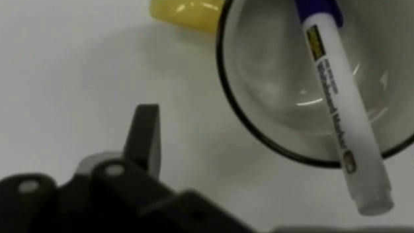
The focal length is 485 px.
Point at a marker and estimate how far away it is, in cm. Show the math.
Position in the image: (337, 83)
Endpoints: (324, 95), (357, 86)
Size in pixels = sqrt((357 - 324)^2 + (95 - 86)^2) = 34 px
Actual size: about 1.4 cm
Distance = focal length * actual size / size in pixels = 485 * 1.4 / 34 = 20.0 cm
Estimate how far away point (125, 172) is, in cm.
11.5
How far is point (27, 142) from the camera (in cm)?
27.5
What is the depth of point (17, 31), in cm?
27.0
